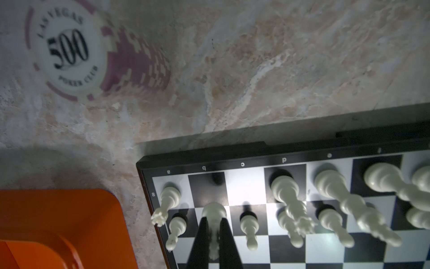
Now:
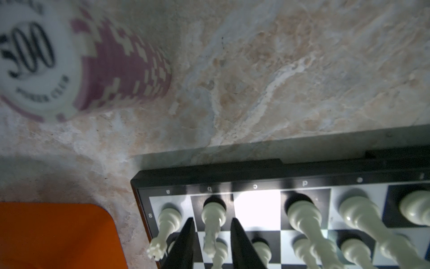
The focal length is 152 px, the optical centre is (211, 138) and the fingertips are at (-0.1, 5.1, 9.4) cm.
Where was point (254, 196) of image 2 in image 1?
[242, 173]
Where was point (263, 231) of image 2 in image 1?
[251, 204]
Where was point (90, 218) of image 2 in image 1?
[99, 200]
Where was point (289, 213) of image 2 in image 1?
[272, 186]
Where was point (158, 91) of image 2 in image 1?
[160, 84]
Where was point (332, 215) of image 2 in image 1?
[309, 188]
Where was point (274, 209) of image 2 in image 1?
[260, 184]
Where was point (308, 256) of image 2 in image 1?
[289, 224]
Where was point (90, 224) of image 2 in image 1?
[99, 205]
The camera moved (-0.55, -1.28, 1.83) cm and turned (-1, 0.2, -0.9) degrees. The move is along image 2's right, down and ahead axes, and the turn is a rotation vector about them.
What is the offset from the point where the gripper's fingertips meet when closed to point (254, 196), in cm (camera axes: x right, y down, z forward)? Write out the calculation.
Same point in image 1: (242, 173)
Lens distortion: small
With the camera's turn undone = (242, 173) rotated by (1, -0.2, 0.9) degrees = (241, 171)
Shift in y = 171 - 196 = -25 px
Pixels from centre = 171 - 138 = 33 px
Depth = (focal length * move down - pixels from centre * move ahead) / shift = (152 * (-1.28) - 33 * 1.83) / (-25) = (-194.56 - 60.39) / (-25) = -254.95 / (-25) = 10.2 cm
Right of the camera ≈ 2.9 cm
Down from the camera ≈ 3.6 cm
Offset = (right, down, depth) - fingertips = (2.9, 3.6, 10.2) - (-0.1, 5.1, 9.4) = (3.0, -1.5, 0.8) cm
Is that point where the fingertips would close? maybe
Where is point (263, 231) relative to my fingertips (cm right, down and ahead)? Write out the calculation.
Same point in image 1: (251, 204)
Lens distortion: small, but non-square pixels can throw off triangulation
Depth ≈ 11.3 cm
Right of the camera ≈ 3.8 cm
Down from the camera ≈ 6.5 cm
Offset = (right, down, depth) - fingertips = (3.8, 6.5, 11.3) - (-0.1, 5.1, 9.4) = (3.9, 1.4, 1.9) cm
Is that point where the fingertips would close? no
